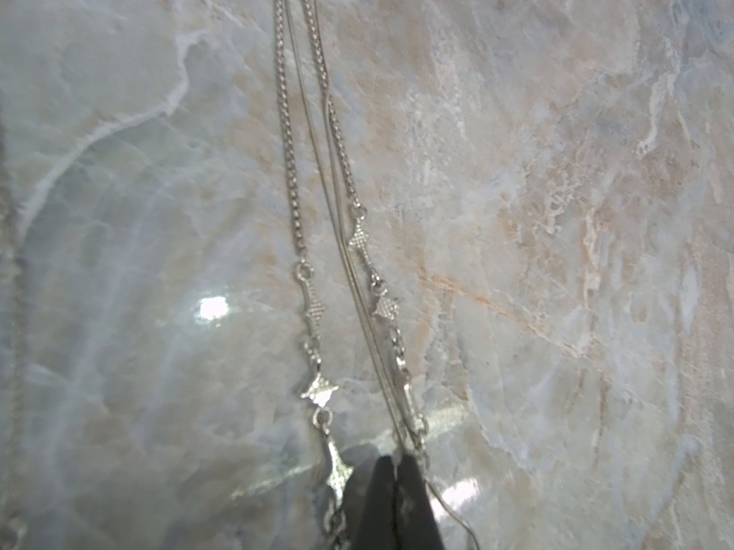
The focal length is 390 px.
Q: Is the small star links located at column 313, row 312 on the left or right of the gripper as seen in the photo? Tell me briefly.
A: Looks like left.
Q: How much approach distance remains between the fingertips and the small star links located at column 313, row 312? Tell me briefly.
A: 2.2 cm forward.
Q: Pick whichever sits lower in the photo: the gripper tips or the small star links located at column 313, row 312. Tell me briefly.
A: The gripper tips are lower in the photo.
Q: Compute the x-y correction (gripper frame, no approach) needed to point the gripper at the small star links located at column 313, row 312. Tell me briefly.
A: You'd move 2.2 cm left and 2.8 cm up.
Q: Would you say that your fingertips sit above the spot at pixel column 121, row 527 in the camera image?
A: Yes.
